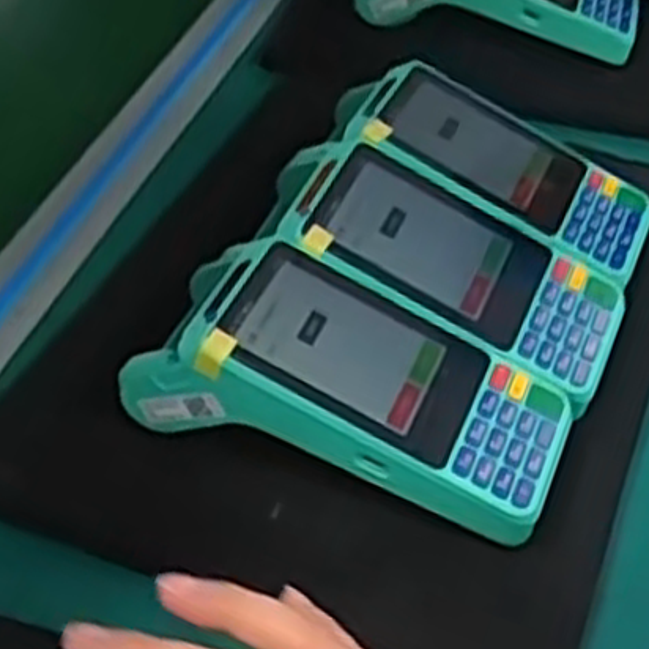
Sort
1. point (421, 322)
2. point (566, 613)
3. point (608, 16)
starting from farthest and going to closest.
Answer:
point (608, 16), point (421, 322), point (566, 613)

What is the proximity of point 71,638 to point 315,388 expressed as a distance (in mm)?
147

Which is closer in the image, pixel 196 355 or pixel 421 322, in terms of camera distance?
pixel 196 355

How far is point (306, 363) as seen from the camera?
0.434 metres

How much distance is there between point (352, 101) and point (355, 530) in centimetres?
24.7

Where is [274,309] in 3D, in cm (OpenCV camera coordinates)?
(-1.9, -0.6, 44.5)

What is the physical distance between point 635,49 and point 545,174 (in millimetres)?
179

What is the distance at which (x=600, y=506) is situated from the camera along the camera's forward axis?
0.459 m

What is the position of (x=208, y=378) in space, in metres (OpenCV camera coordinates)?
(-0.043, 0.020, 0.427)

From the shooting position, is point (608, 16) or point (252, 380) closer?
point (252, 380)

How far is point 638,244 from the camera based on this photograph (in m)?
0.544

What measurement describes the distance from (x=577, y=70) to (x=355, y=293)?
29.4 cm

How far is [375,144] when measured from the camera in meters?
0.524

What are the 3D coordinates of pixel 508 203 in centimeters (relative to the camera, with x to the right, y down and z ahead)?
(8.6, -5.6, 53.4)

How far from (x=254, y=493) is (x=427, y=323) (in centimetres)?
9.9

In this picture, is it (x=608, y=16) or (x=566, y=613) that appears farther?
(x=608, y=16)

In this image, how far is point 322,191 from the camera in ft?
1.619

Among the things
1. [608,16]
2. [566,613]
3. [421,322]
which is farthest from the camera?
[608,16]

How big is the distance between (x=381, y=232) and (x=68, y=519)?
175 millimetres

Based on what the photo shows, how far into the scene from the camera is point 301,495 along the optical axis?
0.448 m

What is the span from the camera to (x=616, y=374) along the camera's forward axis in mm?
498

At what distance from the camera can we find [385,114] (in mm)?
544
